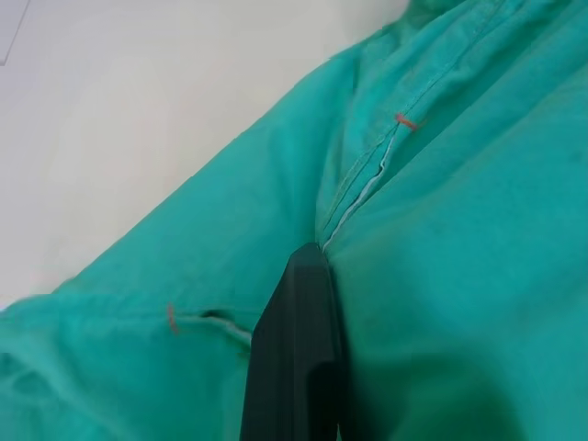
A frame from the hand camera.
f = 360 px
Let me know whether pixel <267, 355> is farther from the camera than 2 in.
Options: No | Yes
Yes
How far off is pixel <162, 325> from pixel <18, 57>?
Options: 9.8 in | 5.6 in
9.8 in
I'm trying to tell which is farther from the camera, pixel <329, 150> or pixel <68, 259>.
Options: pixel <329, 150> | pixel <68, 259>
pixel <68, 259>
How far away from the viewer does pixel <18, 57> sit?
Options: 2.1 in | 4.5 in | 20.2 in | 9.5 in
9.5 in
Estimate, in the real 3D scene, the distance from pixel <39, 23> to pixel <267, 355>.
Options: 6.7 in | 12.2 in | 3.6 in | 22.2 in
12.2 in
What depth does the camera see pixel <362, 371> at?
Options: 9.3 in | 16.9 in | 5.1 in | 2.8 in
2.8 in
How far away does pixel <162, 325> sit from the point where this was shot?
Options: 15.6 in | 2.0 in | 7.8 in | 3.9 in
3.9 in
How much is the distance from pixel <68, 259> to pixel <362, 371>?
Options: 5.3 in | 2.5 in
5.3 in
